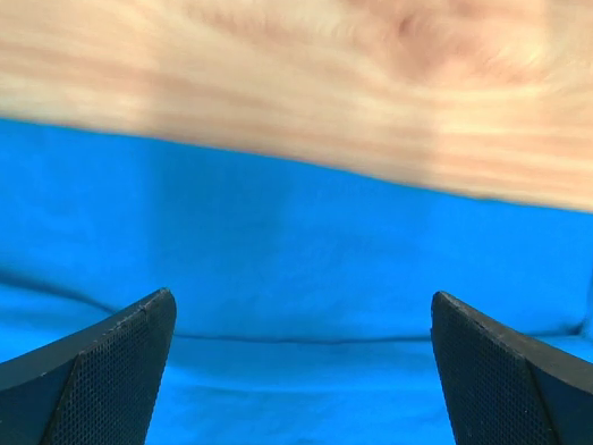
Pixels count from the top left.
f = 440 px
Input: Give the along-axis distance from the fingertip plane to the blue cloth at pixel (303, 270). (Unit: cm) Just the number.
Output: 6.6
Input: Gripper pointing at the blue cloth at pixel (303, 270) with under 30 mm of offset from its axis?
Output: no
